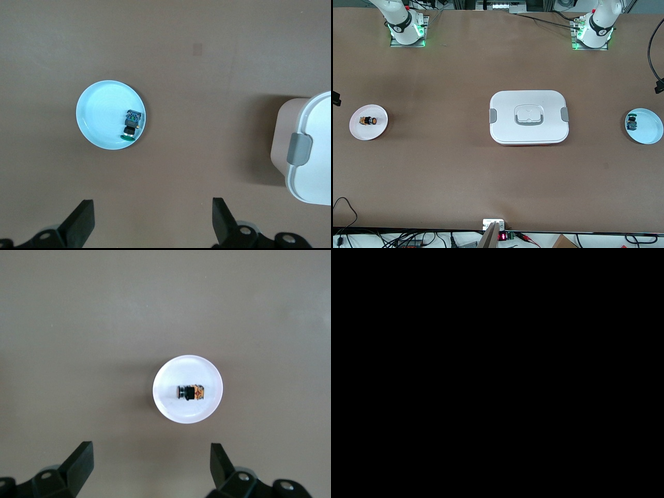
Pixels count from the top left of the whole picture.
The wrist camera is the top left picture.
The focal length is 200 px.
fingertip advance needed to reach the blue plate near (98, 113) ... 15 in
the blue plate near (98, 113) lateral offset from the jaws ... 7 in to the left
